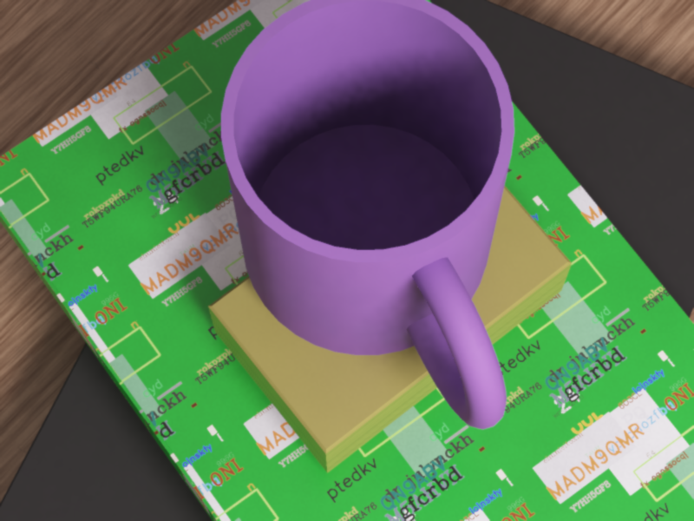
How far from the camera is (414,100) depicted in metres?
0.499

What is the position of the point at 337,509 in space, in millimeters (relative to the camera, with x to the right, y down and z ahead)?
(-3, 71, 523)

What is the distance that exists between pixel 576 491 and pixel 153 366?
127mm

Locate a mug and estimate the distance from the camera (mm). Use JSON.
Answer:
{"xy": [374, 174], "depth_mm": 519}

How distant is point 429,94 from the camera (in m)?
0.490

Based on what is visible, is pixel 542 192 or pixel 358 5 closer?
pixel 358 5

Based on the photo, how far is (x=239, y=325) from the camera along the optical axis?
1.672 ft

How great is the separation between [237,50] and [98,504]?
0.144 meters

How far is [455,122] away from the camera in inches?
19.41

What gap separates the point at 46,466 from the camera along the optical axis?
0.555 m

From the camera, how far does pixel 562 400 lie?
532mm

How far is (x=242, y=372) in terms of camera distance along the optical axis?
21.06 inches

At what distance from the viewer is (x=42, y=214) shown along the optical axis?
0.550 meters

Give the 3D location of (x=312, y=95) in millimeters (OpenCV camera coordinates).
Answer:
(-9, -44, 495)

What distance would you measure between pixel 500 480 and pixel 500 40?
0.152 meters

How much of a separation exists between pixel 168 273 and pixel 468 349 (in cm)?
13.9

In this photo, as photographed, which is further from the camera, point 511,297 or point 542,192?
point 542,192

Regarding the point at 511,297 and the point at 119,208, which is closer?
the point at 511,297
